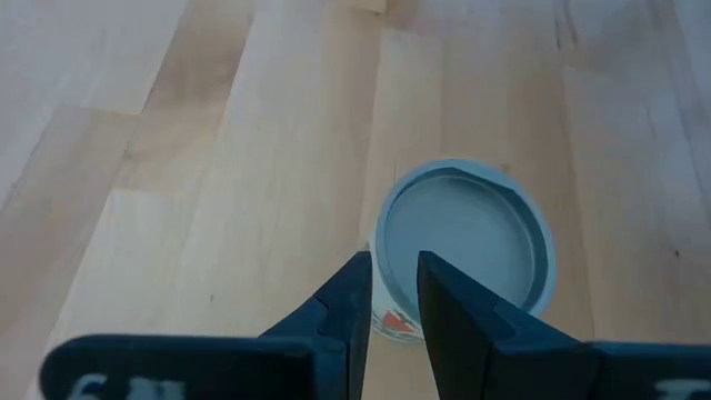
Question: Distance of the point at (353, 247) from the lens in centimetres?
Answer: Estimated at 20.4 centimetres.

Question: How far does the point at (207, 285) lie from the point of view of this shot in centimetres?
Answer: Close to 18.7 centimetres.

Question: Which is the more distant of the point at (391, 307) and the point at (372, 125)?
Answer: My answer is the point at (372, 125).

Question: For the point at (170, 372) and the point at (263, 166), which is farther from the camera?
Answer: The point at (263, 166), it's more distant.

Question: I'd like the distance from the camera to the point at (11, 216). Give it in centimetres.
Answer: 18.8 centimetres.

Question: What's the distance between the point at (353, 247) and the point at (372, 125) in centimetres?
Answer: It's about 8.4 centimetres.

